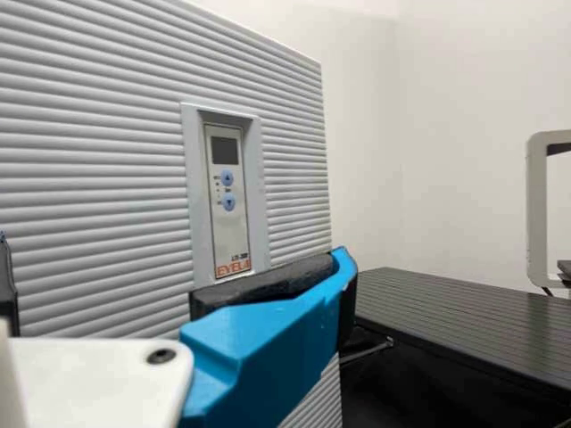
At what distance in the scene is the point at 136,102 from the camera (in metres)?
0.243

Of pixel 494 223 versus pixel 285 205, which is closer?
pixel 285 205

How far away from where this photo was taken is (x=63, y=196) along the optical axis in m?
0.211

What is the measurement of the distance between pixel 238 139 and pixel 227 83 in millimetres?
42

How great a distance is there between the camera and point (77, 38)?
217 millimetres

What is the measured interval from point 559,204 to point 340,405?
409 mm

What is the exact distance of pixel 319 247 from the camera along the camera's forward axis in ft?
1.316

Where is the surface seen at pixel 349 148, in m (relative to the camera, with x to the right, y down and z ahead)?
(0.158, -0.148, 0.937)

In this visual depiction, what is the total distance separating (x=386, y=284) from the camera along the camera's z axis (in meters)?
0.599

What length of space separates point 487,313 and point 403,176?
0.636 meters

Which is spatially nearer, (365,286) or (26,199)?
(26,199)

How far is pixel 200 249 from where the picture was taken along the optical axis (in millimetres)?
279

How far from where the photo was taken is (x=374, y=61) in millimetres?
985

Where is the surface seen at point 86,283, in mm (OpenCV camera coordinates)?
(-107, 39, 220)

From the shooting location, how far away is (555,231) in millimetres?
557

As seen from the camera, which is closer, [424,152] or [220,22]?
[220,22]

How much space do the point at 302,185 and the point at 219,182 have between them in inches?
4.15

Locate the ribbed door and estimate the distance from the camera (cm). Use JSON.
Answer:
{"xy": [90, 178], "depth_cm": 22.2}
